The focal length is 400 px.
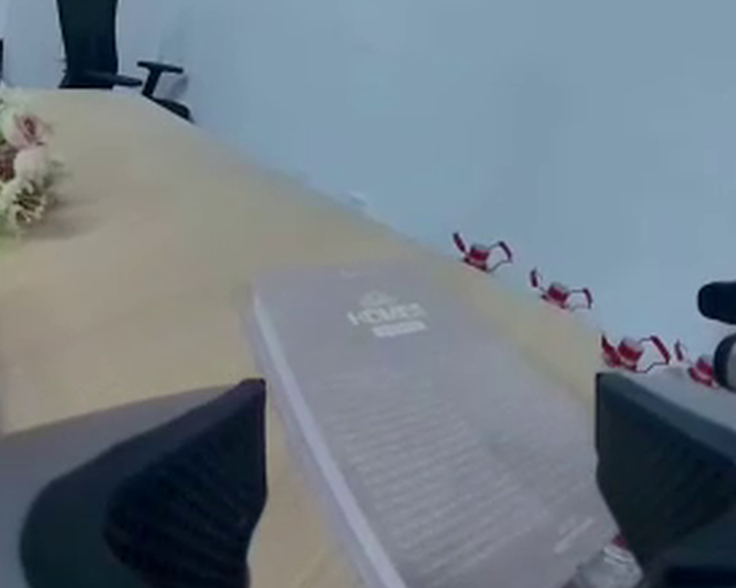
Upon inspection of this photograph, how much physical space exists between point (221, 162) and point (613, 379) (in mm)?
600

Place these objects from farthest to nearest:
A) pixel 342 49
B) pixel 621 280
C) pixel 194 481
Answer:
pixel 342 49, pixel 621 280, pixel 194 481

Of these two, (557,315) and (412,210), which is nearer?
(557,315)

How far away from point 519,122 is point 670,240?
1.959 ft

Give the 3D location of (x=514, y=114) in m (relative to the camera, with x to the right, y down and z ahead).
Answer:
(0.454, -0.551, 1.114)

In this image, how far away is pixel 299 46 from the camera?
144.9 cm

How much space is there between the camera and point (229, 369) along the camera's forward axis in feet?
0.892

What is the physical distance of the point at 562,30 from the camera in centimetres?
93.2

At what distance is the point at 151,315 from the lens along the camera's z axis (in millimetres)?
291

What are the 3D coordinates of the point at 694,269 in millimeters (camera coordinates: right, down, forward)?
(969, -21, 994)

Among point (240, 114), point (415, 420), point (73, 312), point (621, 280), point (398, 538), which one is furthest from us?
point (240, 114)

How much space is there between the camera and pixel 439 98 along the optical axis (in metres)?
1.227

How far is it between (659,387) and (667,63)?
125.0 centimetres

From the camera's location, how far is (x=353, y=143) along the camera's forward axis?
147.3 centimetres

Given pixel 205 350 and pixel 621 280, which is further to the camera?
pixel 621 280

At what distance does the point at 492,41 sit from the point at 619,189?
61.8cm

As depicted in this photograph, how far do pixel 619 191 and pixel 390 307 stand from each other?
1.061 meters

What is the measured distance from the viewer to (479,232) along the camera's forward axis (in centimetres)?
132.9

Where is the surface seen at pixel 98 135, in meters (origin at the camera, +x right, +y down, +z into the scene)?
(-0.411, -0.210, 0.529)

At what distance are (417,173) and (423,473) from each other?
1.291 metres

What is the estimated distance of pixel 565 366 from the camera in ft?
1.165

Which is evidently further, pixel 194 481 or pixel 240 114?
pixel 240 114

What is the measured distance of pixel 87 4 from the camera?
1307mm
